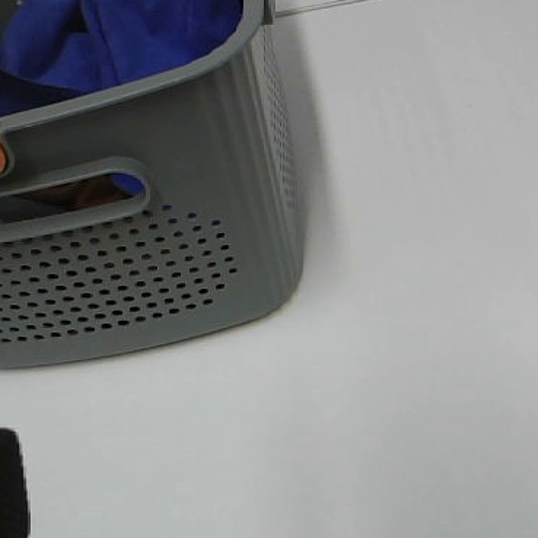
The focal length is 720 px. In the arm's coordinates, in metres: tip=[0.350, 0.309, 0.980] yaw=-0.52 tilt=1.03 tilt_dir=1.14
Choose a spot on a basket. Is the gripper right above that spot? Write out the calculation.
Basket: pixel (139, 245)
Going straight down, the gripper lands: below the picture
Offset right in the picture ≈ -0.112 m
Offset up in the picture ≈ 0.203 m
Picture right, in the arm's axes = (cos(yaw), sin(yaw)) = (cos(-0.52), sin(-0.52)) = (0.868, -0.497)
Picture up, in the arm's axes = (-sin(yaw), cos(yaw)) = (0.497, 0.868)
Move = offset right * picture right + offset up * picture up = -0.112 * (0.868, -0.497) + 0.203 * (0.497, 0.868) = (0.004, 0.232) m
Target = tip + move = (0.350, 0.309) + (0.004, 0.232) = (0.354, 0.541) m
Distance to move = sqrt(0.004^2 + 0.232^2) = 0.232 m
Lined up (within 0.02 m)? 0.232 >= 0.02, so no
